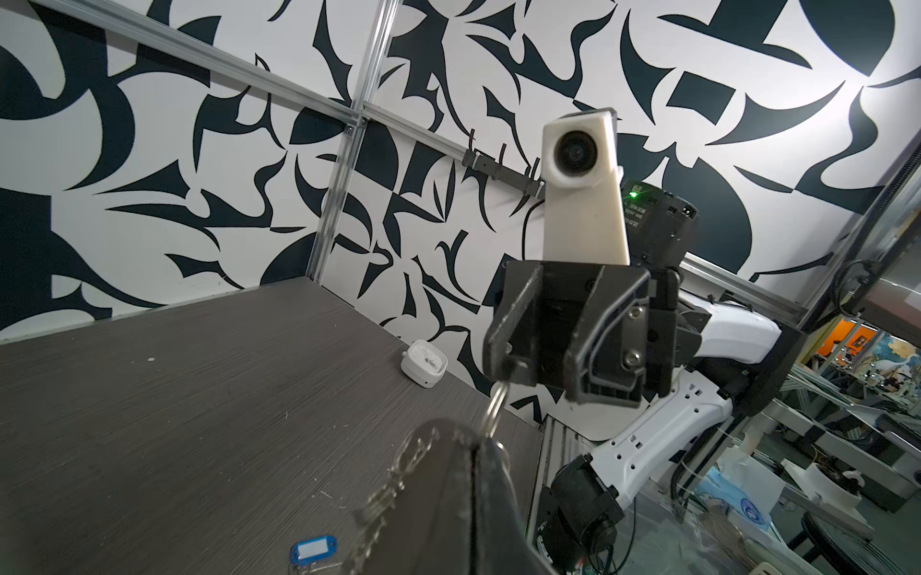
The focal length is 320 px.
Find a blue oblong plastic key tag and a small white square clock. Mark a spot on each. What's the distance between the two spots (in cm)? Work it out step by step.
Blue oblong plastic key tag: at (308, 552), depth ≈ 35.6 cm
Small white square clock: at (423, 364), depth ≈ 68.7 cm
Gap across the image ≈ 13.5 cm
Depth gap = 68.7 - 35.6 = 33.1 cm
Straight-line distance = √(gap across the image² + depth gap²) = √(13.5² + 33.1²) = 35.7 cm
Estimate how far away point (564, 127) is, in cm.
15.7
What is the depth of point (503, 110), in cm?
71.6
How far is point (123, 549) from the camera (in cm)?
30.4
